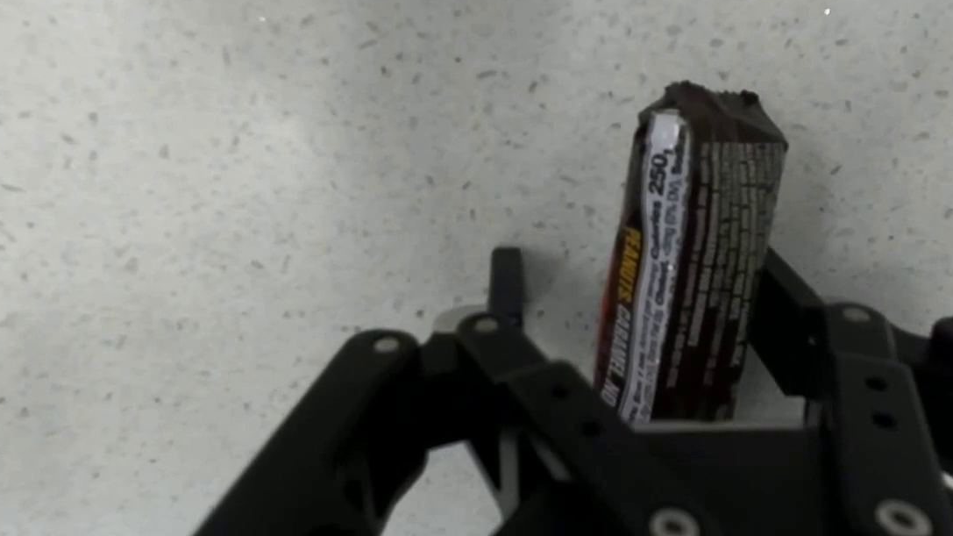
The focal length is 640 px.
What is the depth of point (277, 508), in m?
0.079
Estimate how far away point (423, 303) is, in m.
0.169
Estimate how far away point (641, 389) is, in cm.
15.5
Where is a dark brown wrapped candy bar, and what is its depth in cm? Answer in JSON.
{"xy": [693, 273], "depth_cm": 13.9}
